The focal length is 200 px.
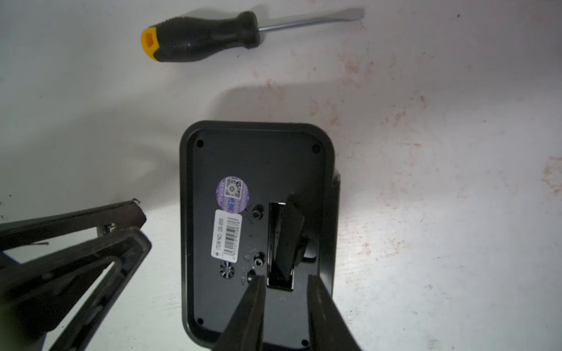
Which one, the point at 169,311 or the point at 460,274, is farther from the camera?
the point at 169,311

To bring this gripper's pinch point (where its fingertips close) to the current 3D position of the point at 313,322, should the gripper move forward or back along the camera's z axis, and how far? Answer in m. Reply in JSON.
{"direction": "back", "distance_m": 0.021}

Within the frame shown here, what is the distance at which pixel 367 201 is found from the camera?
149 millimetres

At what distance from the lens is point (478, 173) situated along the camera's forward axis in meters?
0.134

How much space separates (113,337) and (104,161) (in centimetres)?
17.3

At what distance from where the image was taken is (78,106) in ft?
0.611

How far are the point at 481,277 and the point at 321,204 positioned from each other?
132 millimetres

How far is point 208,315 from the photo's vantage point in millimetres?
142

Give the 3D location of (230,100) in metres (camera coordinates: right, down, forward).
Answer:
(-0.043, -0.056, 0.160)

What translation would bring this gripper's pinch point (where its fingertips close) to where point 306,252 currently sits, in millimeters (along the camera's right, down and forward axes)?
(14, -5, 27)

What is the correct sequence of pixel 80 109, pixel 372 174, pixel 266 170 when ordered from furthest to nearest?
1. pixel 80 109
2. pixel 372 174
3. pixel 266 170

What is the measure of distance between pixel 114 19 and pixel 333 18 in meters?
0.188

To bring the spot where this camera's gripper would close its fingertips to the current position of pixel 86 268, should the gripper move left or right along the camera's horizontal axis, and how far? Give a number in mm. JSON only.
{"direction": "left", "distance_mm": 86}

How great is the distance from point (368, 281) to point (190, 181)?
0.494 ft

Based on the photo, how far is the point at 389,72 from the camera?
138 millimetres

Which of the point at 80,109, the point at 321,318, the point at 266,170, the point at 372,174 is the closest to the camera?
the point at 321,318

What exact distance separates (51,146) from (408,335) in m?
0.362

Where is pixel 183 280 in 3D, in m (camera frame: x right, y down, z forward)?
(-0.070, 0.069, 0.138)

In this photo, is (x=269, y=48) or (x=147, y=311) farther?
(x=147, y=311)

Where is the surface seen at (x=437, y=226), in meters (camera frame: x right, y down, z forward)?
(0.112, 0.035, 0.142)

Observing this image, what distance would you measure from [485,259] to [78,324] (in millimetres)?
238

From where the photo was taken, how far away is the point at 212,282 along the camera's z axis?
137mm

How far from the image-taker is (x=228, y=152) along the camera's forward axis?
0.418 ft

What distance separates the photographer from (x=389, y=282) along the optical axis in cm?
15.2

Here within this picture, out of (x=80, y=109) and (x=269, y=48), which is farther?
(x=80, y=109)

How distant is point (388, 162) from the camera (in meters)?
0.144

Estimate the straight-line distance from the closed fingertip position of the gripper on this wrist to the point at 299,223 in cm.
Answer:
3.4
